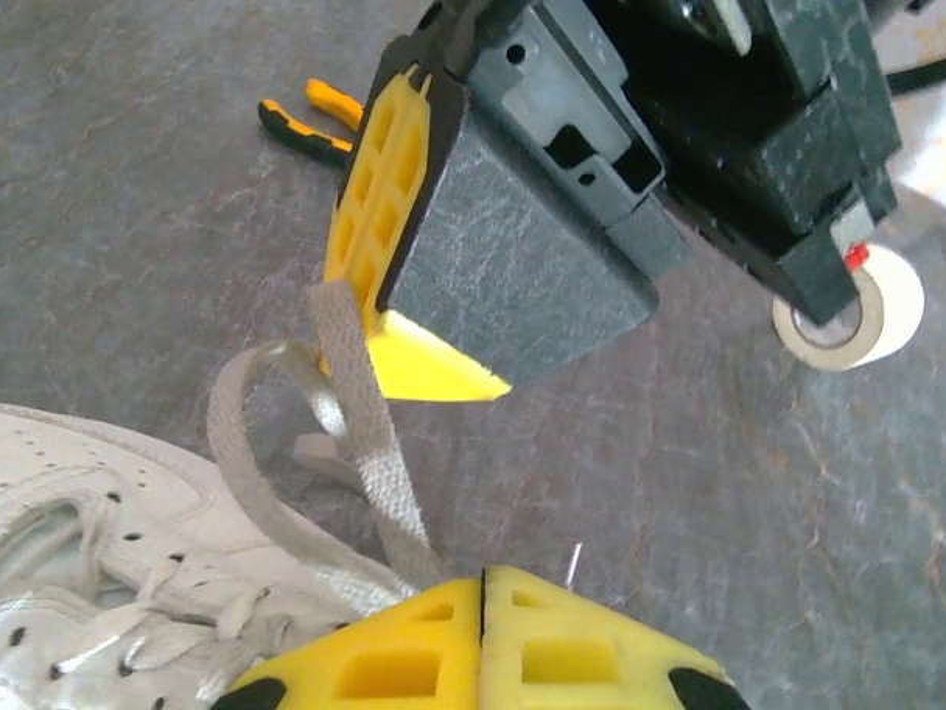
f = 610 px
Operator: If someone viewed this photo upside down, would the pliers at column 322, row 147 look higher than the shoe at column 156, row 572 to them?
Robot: No
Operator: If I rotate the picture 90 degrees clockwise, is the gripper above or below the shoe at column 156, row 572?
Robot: Below
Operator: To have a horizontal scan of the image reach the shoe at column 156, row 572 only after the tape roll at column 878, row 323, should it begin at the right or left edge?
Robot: Right
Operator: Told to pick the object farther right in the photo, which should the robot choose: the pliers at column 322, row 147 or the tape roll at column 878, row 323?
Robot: The tape roll
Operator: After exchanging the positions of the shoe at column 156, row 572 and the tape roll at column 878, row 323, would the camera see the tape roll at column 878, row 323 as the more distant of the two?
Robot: No
